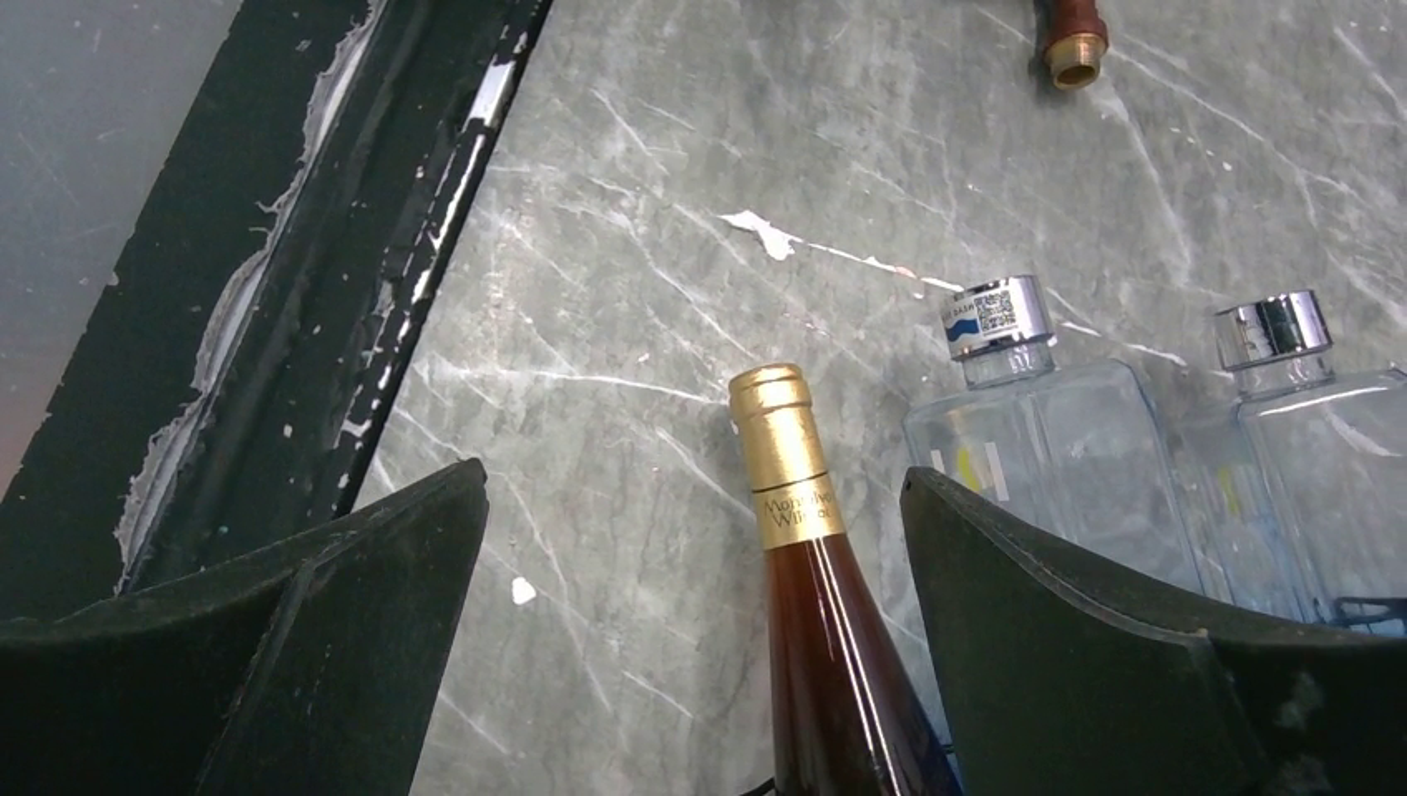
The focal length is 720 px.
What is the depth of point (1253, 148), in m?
0.34
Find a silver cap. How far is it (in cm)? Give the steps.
Location: (1273, 330)
Edge pixels: (1264, 300), (1277, 358)
Size in pixels = √((1277 − 1264)² + (358 − 300)²) = 59 px
True size ≈ 2.1 cm
Distance = focal length × true size ÷ size in pixels = 720 × 2.1 ÷ 59 = 25.6 cm
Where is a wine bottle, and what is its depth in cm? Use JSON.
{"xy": [851, 730], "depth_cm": 22.8}
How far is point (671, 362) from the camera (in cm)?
29.8
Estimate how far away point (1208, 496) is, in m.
0.28
